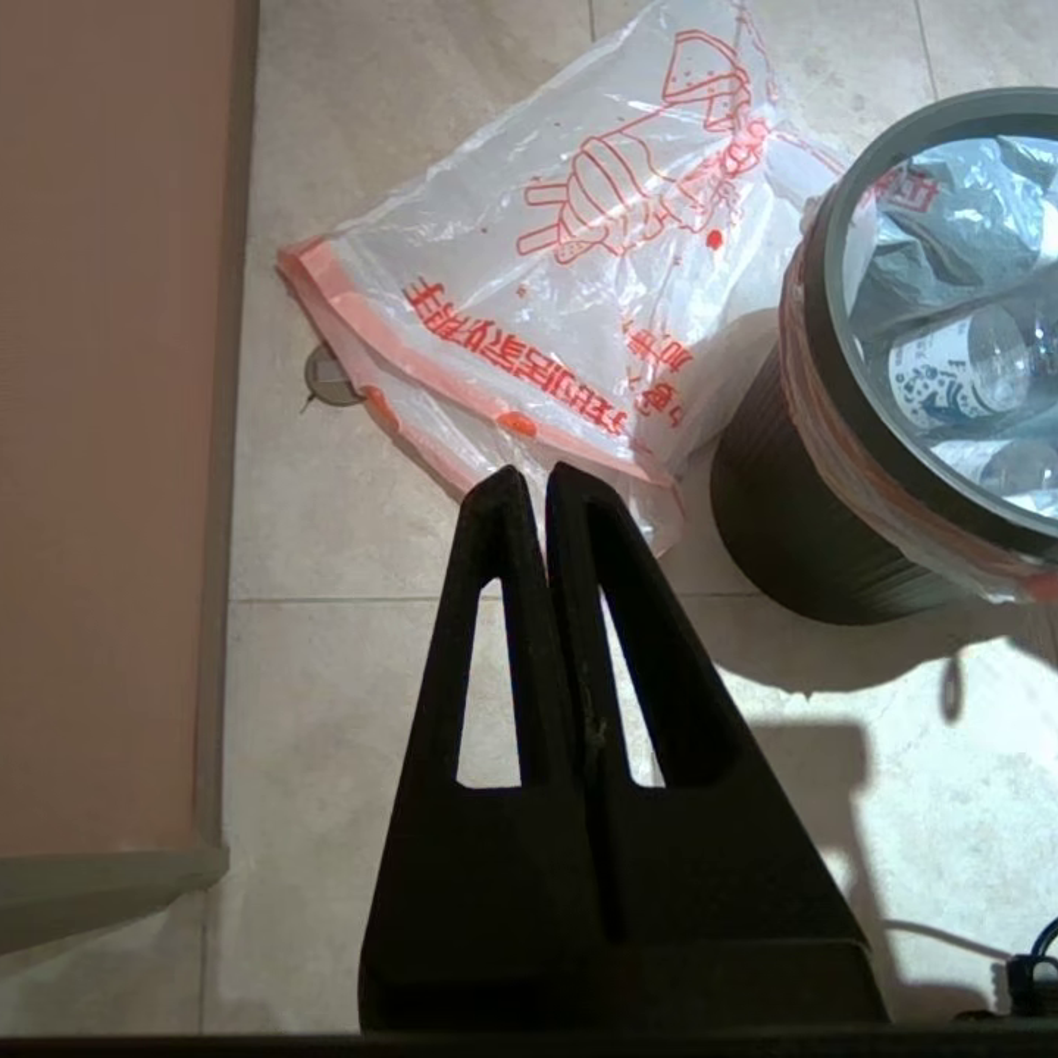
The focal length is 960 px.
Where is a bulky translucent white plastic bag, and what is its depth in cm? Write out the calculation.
Pixel: (540, 303)
Endpoints: (409, 442), (837, 157)
Span in pixels = sqrt((837 - 409)**2 + (442 - 157)**2) = 514 px
True span ~ 40.9 cm
Depth = focal length * true span / span in pixels = 960 * 40.9 / 514 = 76.4 cm
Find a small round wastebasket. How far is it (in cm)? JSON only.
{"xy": [1048, 398], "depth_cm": 48.2}
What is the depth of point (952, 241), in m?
0.516
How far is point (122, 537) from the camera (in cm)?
47.2
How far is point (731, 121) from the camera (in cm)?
77.1
